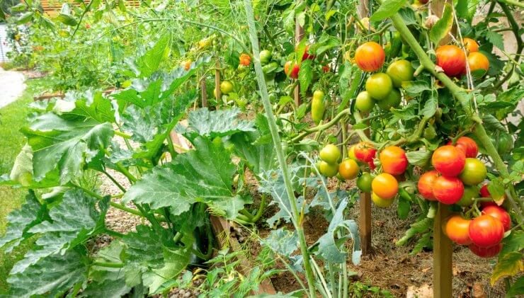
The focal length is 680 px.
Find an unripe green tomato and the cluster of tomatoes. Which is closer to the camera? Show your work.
Unripe green tomato: pixel (317, 106), depth: about 183.4 cm
Cluster of tomatoes: pixel (463, 193), depth: about 126.4 cm
Compare the depths: 126.4 < 183.4
Closer to the camera: cluster of tomatoes
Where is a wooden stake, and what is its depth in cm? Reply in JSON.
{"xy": [297, 42], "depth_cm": 204.9}
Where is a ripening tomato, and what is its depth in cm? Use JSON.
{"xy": [448, 161], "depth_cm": 122.9}
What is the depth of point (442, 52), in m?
1.288
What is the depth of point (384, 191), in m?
1.339
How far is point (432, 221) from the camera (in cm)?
138.0
